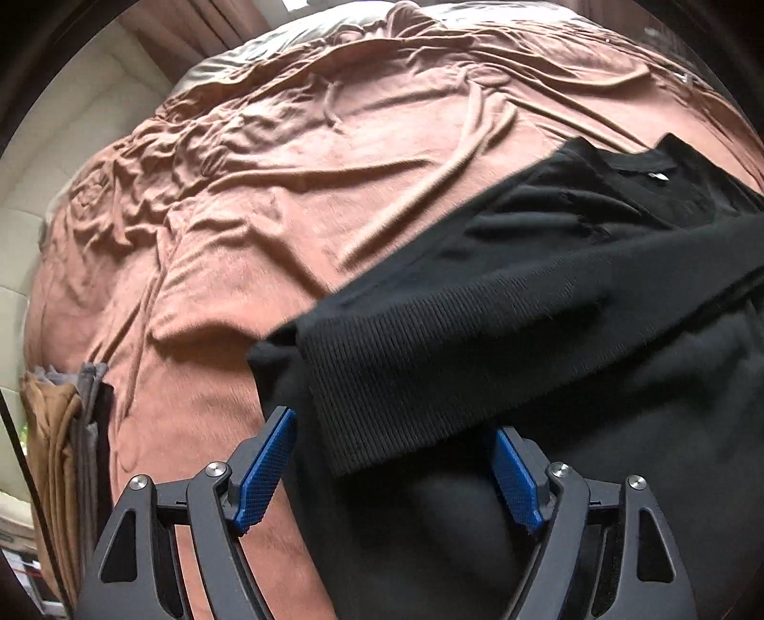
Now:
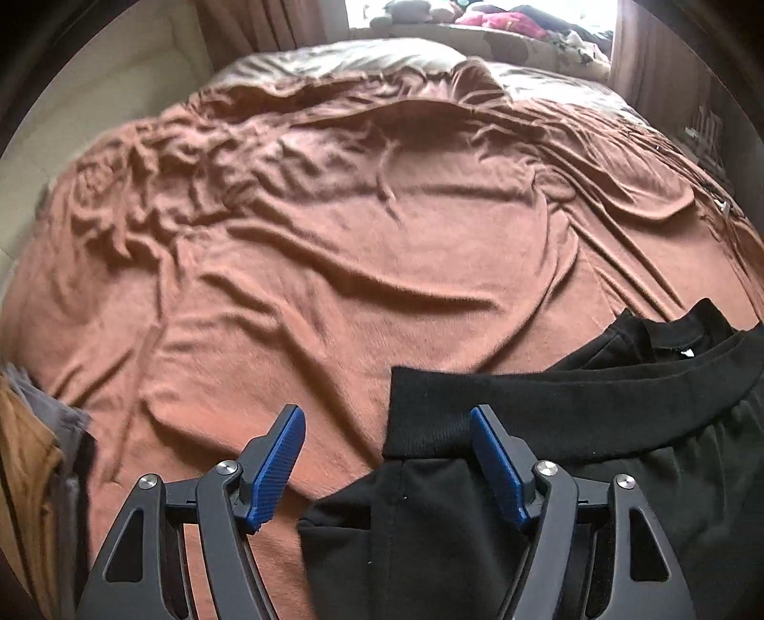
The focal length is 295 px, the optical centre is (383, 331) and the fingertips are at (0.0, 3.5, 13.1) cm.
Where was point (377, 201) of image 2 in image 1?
[326, 128]
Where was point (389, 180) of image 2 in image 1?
[334, 110]
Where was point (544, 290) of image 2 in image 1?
[478, 141]
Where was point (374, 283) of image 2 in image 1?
[321, 174]
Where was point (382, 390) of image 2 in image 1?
[331, 241]
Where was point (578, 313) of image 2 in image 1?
[520, 154]
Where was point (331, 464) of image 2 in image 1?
[287, 305]
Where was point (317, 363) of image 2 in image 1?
[276, 239]
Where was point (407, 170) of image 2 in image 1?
[349, 98]
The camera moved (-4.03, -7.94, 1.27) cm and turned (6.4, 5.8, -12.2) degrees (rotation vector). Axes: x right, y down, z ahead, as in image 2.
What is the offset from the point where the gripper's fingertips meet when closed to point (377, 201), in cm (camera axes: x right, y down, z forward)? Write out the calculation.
Match in image 1: (326, 128)
Lens distortion: too large to triangulate
Depth by eye: about 27.4 cm
Right of the camera: about -0.6 cm
Down from the camera: about -12.9 cm
From the fingertips = (right, down, depth) - fingertips = (-0.6, -12.9, 27.4) - (0.0, 3.5, 13.1) = (-0.6, -16.4, 14.3) cm
Is that point where the fingertips would close? no
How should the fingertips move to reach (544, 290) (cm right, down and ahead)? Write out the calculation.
Match in image 1: (478, 141)
Lens distortion: too large to triangulate
Depth by eye: about 20.0 cm
Right of the camera: about 12.3 cm
Down from the camera: about -3.1 cm
From the fingertips = (right, down, depth) - fingertips = (12.3, -3.1, 20.0) - (0.0, 3.5, 13.1) = (12.3, -6.6, 6.9) cm
Is that point where the fingertips would close? no
